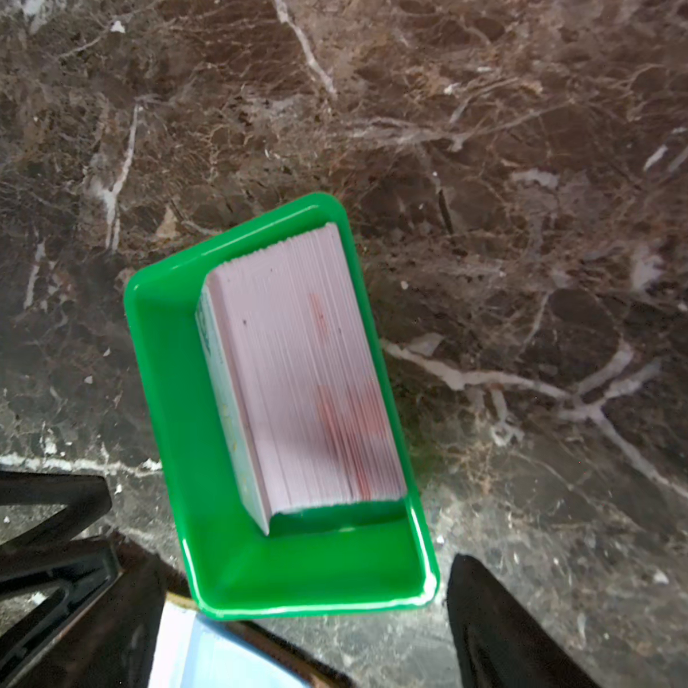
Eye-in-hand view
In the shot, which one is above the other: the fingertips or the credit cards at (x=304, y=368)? The credit cards at (x=304, y=368)
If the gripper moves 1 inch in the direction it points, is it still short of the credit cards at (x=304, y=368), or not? Yes
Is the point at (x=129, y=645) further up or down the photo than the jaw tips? Down
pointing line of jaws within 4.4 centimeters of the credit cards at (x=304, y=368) Yes
